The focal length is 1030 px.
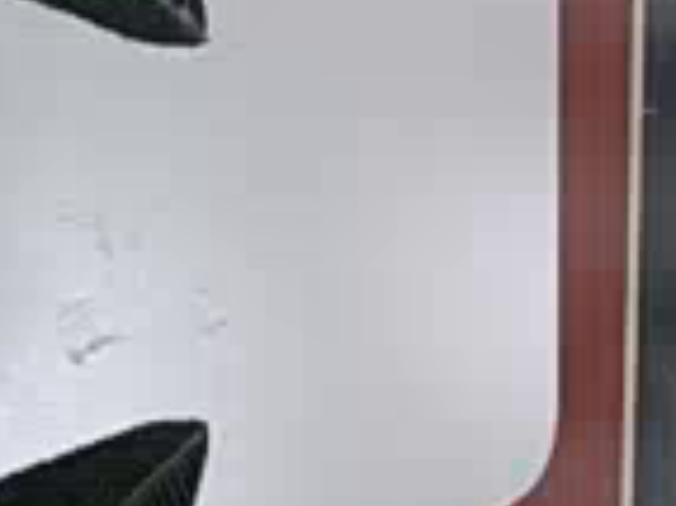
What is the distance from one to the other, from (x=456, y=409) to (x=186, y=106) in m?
0.210

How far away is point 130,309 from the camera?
0.322 metres

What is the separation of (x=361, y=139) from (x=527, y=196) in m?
0.145

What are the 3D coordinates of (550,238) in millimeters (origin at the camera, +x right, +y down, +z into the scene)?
(116, -8, 552)

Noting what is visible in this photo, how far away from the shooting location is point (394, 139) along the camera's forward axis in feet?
1.410

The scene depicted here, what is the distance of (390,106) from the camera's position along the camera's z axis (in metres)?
0.427

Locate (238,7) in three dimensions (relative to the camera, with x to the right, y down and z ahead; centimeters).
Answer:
(-3.1, -8.2, 35.5)

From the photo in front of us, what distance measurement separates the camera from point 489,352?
1.648ft

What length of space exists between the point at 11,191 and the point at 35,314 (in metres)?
0.033

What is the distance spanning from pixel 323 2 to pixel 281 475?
17.3 cm

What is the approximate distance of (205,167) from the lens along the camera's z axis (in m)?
0.345

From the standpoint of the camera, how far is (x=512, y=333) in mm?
520

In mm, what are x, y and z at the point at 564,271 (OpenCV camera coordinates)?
(588, 50, 2623)

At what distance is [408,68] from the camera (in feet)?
1.432

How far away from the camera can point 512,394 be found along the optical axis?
524 mm

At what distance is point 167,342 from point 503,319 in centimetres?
22.2

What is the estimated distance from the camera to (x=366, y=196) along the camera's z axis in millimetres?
415
